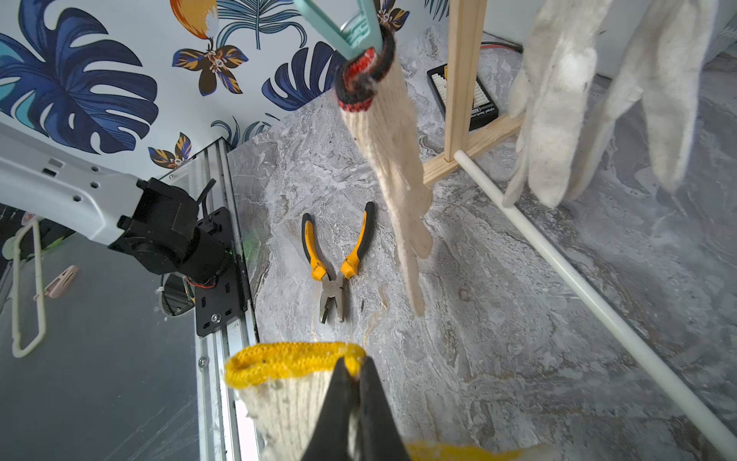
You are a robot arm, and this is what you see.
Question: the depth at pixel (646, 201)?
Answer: 10.9 in.

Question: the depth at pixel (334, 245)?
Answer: 14.5 in.

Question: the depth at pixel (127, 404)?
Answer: 13.5 in.

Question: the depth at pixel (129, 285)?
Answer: 17.5 in.

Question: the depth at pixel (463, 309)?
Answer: 11.0 in.

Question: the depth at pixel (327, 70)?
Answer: 23.1 in.

